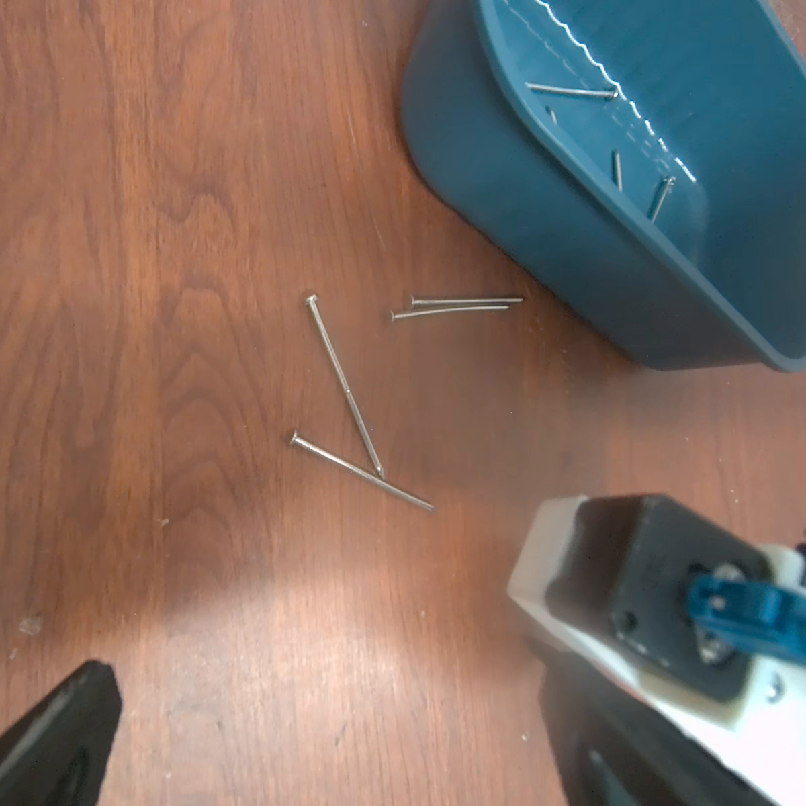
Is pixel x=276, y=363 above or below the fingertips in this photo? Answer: above
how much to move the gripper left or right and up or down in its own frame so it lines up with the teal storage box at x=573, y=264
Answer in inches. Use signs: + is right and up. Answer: 4.2, 2.0
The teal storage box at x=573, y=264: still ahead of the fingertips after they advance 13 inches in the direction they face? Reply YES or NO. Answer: NO
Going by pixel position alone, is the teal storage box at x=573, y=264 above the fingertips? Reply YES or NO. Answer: YES
